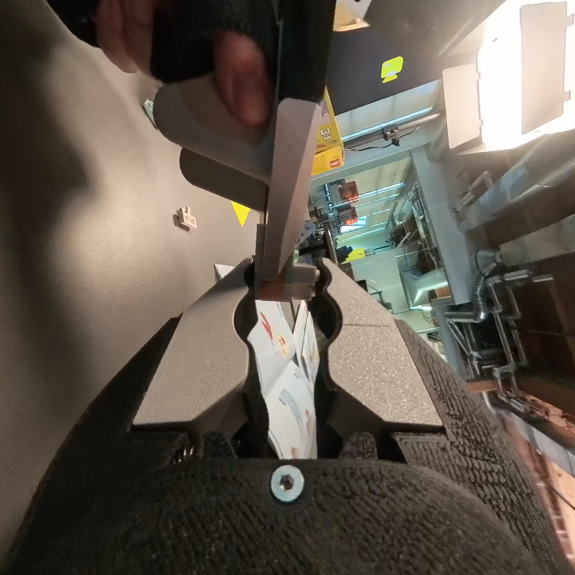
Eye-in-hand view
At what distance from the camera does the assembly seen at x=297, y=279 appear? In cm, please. 11.9 centimetres
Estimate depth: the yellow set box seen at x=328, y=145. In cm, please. 42.3 centimetres
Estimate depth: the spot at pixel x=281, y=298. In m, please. 0.122 metres
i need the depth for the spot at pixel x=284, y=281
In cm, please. 11.9 centimetres
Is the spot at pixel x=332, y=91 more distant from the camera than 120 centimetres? Yes
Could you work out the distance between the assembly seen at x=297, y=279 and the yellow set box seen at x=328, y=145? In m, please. 0.373 metres
